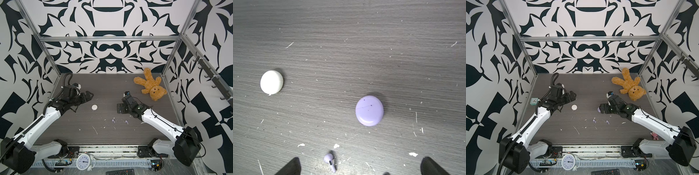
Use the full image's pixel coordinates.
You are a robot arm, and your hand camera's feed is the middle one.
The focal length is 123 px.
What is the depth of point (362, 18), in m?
0.261
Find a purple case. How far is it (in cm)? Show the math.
Location: (369, 110)
Edges: (355, 112), (383, 109)
Size in pixels = sqrt((383 - 355)^2 + (112 - 109)^2) = 28 px
Actual size ≈ 4.8 cm
Depth = focal length * actual size / size in pixels = 123 * 4.8 / 28 = 21.1 cm
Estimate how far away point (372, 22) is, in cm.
25.4
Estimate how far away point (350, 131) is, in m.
0.231
